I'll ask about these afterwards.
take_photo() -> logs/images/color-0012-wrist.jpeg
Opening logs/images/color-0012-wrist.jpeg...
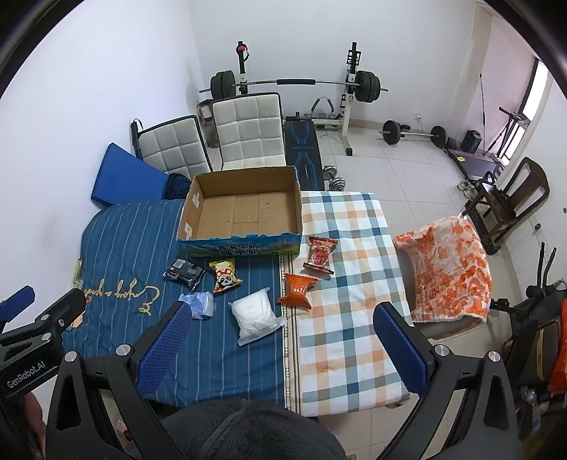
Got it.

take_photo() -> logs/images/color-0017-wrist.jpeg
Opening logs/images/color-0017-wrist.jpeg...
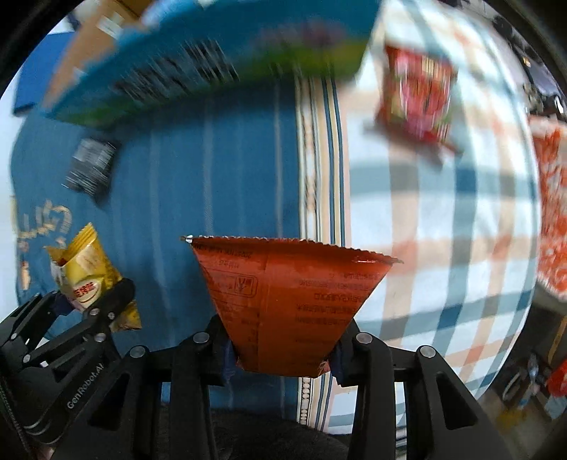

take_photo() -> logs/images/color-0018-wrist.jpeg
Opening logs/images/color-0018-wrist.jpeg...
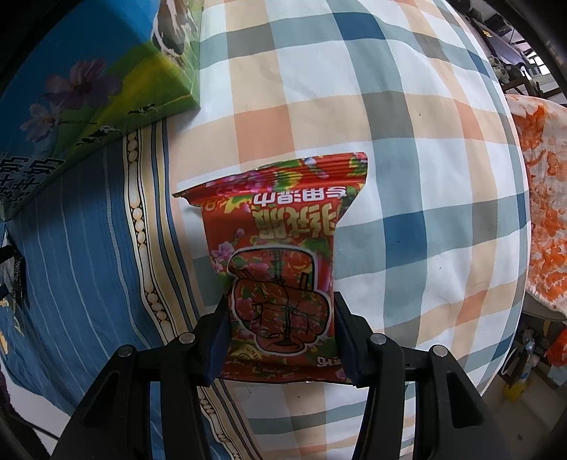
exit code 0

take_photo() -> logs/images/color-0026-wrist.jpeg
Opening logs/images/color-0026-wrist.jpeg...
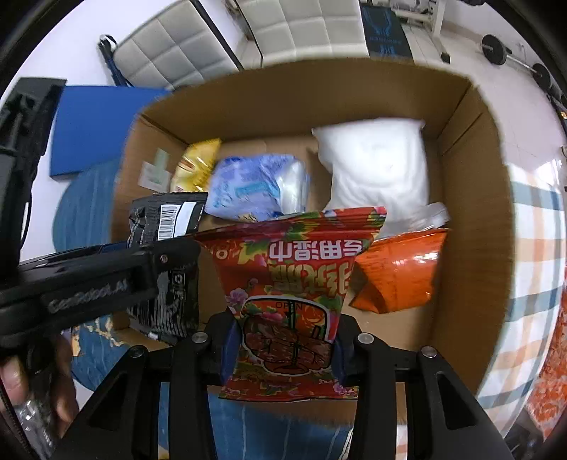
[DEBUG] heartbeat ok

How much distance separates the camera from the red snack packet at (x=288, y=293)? approx. 0.081 m
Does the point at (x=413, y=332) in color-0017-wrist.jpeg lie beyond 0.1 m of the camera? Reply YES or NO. YES
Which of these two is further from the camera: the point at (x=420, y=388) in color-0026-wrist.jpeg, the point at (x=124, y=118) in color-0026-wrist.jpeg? the point at (x=124, y=118) in color-0026-wrist.jpeg
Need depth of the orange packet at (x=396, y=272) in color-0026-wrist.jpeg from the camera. approx. 0.162 m
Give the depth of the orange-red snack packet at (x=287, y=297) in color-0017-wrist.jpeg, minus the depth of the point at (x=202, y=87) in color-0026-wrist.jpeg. -0.099 m
